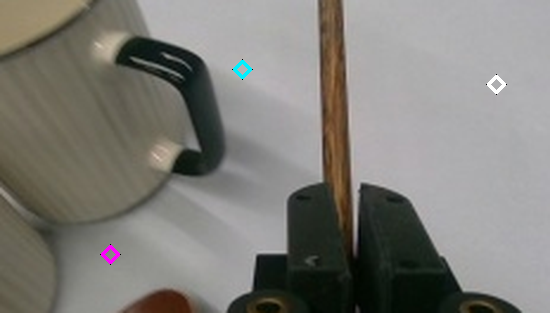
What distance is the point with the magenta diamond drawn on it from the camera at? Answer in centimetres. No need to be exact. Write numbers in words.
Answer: twenty-two centimetres
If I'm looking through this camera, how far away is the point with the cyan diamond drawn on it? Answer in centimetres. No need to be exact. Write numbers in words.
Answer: twenty-eight centimetres
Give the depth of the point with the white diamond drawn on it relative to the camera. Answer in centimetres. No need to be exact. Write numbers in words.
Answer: twenty-five centimetres
